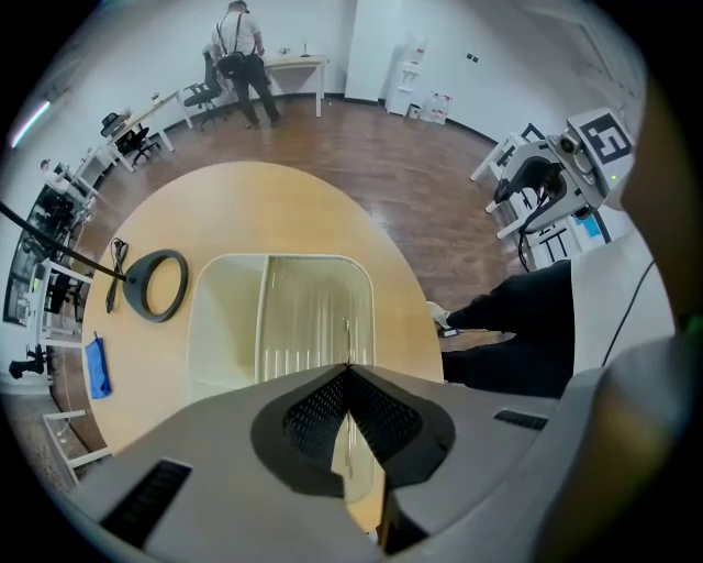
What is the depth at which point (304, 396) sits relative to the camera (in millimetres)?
67

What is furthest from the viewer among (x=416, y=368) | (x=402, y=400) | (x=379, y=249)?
(x=379, y=249)

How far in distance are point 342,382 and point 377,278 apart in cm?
19.1

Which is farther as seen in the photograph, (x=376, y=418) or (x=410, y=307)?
(x=410, y=307)

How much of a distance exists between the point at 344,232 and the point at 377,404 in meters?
0.273

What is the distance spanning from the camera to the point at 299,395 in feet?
0.220

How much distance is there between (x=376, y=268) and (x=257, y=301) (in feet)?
0.646

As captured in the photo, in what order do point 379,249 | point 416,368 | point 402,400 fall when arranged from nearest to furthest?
point 402,400 → point 416,368 → point 379,249

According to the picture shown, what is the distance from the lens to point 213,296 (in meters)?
0.219

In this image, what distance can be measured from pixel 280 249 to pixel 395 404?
27.2 cm

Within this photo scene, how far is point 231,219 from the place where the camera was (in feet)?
0.930

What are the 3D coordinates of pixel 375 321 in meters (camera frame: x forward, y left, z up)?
(0.239, -0.036, -0.065)

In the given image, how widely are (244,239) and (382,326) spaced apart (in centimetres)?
28.2

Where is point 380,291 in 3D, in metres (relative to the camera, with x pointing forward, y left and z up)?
(0.261, -0.047, -0.023)

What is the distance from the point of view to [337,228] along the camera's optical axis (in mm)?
305

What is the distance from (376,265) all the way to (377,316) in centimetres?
8.8

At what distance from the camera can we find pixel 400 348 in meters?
0.227

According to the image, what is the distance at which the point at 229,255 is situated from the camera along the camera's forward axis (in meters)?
0.251

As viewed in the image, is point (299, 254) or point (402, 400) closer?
point (402, 400)

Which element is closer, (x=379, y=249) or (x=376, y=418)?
(x=376, y=418)

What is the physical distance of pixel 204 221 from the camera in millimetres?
274

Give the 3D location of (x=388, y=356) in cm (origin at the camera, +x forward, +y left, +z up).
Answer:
(21.9, -5.3, -11.2)

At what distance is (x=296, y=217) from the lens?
0.995ft
